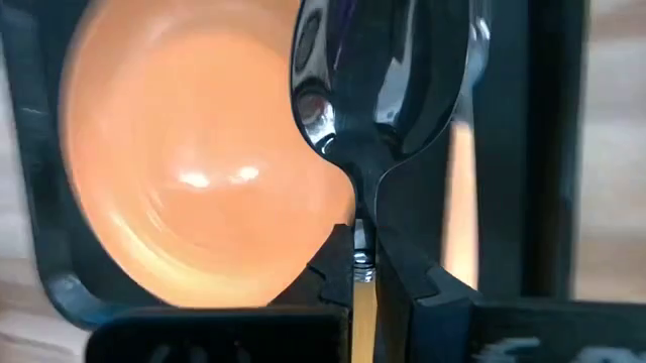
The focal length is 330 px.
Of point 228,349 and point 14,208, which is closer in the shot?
point 228,349

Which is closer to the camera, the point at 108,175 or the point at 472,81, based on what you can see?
the point at 472,81

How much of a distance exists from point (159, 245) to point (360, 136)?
0.243 m

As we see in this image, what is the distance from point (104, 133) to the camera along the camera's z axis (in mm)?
276

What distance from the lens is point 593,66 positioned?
178 mm

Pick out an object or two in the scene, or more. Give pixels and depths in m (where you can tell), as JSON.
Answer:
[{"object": "tan handle", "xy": [361, 303]}, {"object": "spoon", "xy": [379, 91], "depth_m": 0.098}]

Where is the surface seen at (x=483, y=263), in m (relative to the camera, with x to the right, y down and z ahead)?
(0.098, 0.051, 0.206)

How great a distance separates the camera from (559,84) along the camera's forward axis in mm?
179

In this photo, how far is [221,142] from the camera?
25.3 cm

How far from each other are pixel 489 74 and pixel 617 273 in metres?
0.137

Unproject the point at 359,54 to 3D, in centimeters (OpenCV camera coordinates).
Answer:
(0.9, -3.7, 9.5)

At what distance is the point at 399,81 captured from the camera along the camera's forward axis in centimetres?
9.7

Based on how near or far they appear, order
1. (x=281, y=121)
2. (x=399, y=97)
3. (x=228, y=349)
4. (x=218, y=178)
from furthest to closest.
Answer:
(x=218, y=178) → (x=281, y=121) → (x=399, y=97) → (x=228, y=349)

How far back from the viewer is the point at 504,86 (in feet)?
0.618

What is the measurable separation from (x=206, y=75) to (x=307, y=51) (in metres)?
0.180

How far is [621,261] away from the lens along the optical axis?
18.5 cm

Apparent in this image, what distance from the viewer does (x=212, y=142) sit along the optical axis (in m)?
0.255

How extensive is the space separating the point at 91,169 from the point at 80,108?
2.02 inches
